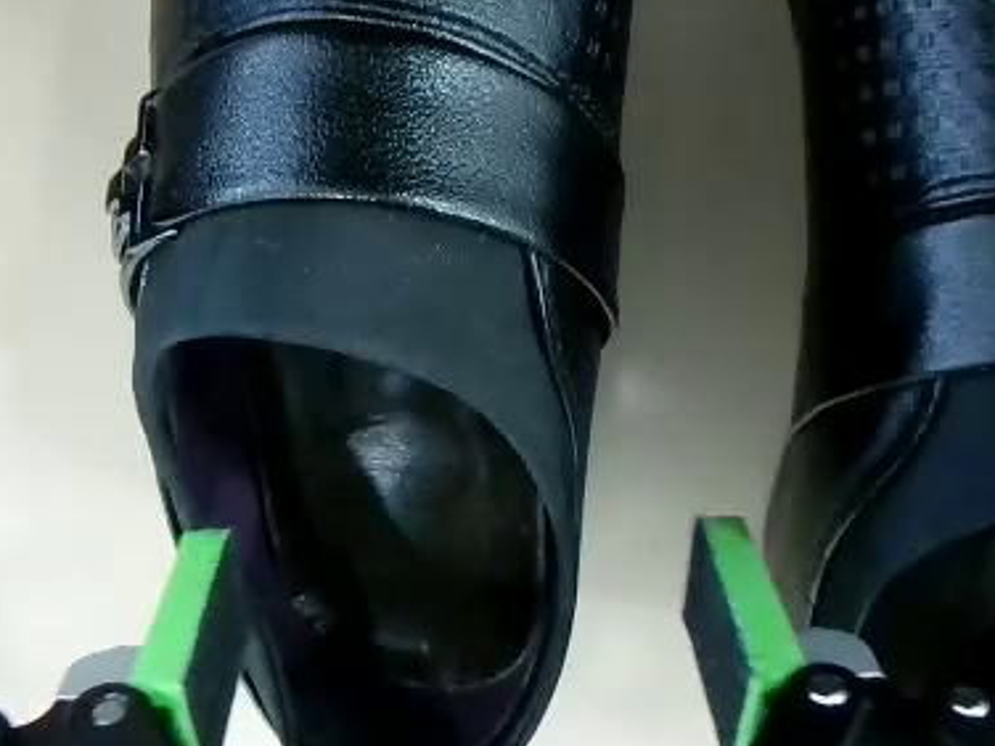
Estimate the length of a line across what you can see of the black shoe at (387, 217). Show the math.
Real size ≈ 7.3 cm
Edges: (114, 201), (618, 231)
Size in the image = √((618 − 114)² + (231 − 201)²) = 505 px
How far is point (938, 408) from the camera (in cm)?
11.3
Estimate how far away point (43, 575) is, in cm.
27.3
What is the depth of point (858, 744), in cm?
8.7
